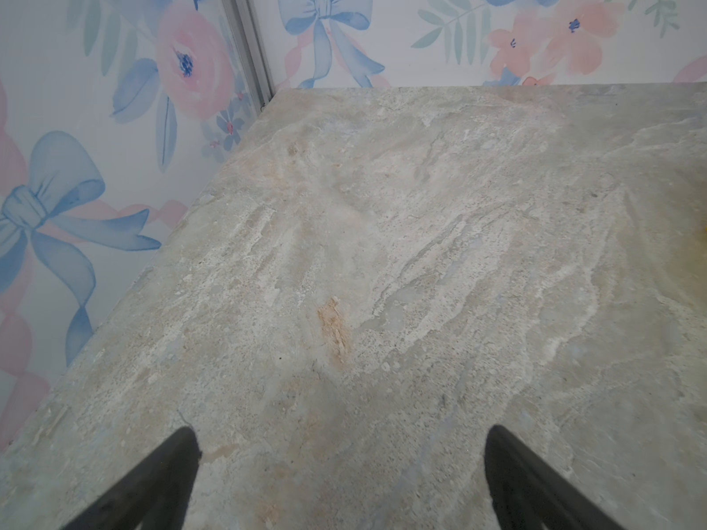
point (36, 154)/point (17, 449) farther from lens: point (36, 154)
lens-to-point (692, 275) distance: 0.228m
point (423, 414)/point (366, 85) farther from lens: point (366, 85)
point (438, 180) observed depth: 0.323m
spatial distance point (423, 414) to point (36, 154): 0.362m
